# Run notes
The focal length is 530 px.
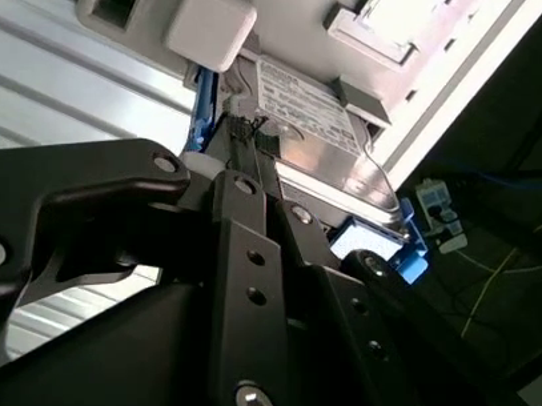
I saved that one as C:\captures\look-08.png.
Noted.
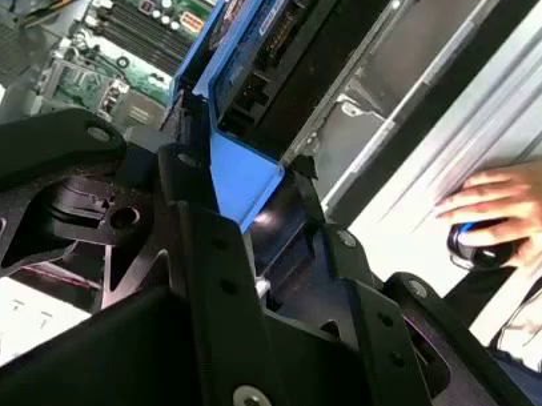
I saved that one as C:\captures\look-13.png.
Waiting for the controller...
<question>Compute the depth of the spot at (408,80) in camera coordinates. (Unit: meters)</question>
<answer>Somewhere near 0.389 m.</answer>
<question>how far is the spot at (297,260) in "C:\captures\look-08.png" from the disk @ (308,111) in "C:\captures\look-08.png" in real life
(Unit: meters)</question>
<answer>It comes to 0.184 m.</answer>
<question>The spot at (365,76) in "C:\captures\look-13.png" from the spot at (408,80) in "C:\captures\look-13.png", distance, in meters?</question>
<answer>Roughly 0.110 m.</answer>
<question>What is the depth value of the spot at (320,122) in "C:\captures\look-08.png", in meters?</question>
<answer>About 0.282 m from the camera.</answer>
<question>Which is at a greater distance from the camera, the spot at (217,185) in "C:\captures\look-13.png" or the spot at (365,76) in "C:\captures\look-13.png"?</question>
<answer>Farther: the spot at (365,76) in "C:\captures\look-13.png"</answer>
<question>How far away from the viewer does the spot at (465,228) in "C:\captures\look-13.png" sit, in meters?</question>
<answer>0.577 m from the camera.</answer>
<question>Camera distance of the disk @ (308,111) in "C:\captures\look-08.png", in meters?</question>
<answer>About 0.285 m from the camera.</answer>
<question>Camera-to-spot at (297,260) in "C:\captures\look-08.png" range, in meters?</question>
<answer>About 0.112 m from the camera.</answer>
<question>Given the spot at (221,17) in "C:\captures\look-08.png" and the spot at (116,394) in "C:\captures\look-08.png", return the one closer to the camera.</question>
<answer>The spot at (116,394) in "C:\captures\look-08.png", it seems.</answer>
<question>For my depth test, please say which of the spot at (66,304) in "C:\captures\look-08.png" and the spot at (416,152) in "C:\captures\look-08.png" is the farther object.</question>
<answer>I'd go with the spot at (66,304) in "C:\captures\look-08.png".</answer>
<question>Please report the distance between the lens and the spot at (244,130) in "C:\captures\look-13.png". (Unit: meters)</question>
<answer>Its depth is about 0.138 m.</answer>
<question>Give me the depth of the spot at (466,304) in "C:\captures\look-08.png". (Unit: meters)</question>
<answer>1.565 m or so.</answer>
